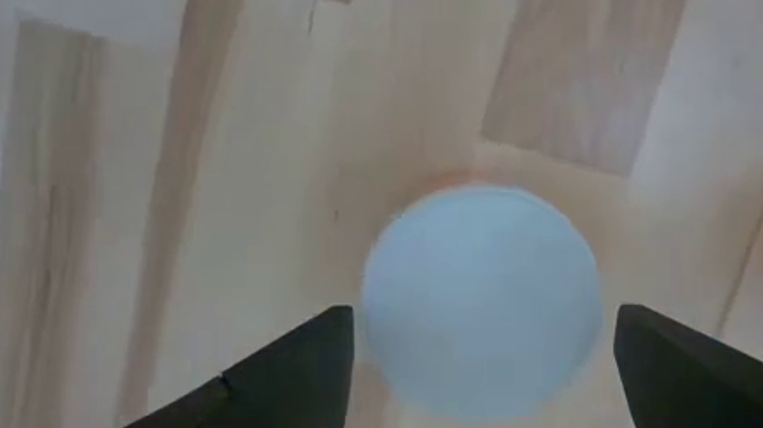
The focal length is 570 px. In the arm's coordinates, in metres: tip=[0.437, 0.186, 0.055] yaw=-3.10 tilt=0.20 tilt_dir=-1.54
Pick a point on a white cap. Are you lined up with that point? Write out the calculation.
White cap: pixel (480, 300)
Spot straight below the gripper: (487, 325)
Offset right in the image ≈ -0.002 m
Offset up in the image ≈ 0.006 m
Image right, in the arm's axes = (cos(yaw), sin(yaw)) = (cos(-3.10), sin(-3.10)) = (-0.999, -0.042)
Image up, in the arm's axes = (-sin(yaw), cos(yaw)) = (0.042, -0.999)
Move = offset right × image right + offset up × image up = -0.002 × (-0.999, -0.042) + 0.006 × (0.042, -0.999) = (0.002, -0.006) m
New position = tip + move = (0.437, 0.186) + (0.002, -0.006) = (0.439, 0.180) m
Length of the move = √(0.002² + (-0.006)²) = 0.006 m
Lined up (within 0.02 m)? 0.006 < 0.02, so yes
